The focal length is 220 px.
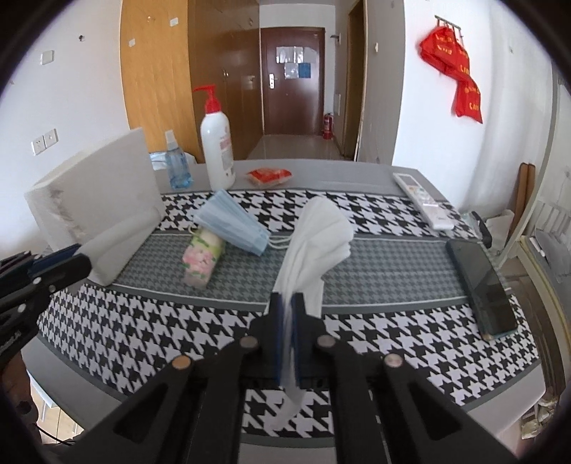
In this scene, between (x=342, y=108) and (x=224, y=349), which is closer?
(x=224, y=349)

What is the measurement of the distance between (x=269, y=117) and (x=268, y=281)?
3.804m

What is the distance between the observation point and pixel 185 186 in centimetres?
41.6

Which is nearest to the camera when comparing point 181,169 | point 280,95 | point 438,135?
point 181,169

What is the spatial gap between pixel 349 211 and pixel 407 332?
206 millimetres

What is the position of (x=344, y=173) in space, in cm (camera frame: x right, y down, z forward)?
(12.5, -14.9, 44.4)

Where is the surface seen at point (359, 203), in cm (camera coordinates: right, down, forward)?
(12.2, -6.5, 34.9)

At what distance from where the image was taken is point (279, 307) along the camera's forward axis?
0.346ft

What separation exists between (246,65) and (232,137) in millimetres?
1150

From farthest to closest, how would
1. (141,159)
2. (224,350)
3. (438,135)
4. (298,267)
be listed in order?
(438,135), (141,159), (298,267), (224,350)

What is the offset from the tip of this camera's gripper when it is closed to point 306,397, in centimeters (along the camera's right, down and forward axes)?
(1.5, 8.5, 1.1)

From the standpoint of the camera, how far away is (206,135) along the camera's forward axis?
314 mm

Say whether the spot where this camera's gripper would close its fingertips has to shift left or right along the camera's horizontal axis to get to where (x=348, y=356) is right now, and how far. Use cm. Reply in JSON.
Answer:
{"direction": "right", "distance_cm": 2.1}

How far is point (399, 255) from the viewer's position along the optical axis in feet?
0.845

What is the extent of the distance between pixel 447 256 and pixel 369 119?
1.705m

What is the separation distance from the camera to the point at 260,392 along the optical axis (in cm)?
14.5

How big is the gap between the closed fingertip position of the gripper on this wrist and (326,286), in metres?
0.106

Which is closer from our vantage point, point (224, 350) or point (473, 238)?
point (224, 350)

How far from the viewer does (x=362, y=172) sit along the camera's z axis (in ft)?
1.482

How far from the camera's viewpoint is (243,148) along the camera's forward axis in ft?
7.921

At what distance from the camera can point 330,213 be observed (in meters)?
0.159

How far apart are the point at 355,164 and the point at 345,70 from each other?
2.537 m

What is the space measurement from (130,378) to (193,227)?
231mm

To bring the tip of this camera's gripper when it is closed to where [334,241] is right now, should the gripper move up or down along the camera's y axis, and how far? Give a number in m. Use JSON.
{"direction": "up", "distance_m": 0.038}

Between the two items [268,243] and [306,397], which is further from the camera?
[268,243]

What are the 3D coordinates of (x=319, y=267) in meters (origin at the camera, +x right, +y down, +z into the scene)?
(0.021, 0.015, 0.132)

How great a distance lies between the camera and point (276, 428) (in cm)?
12.1
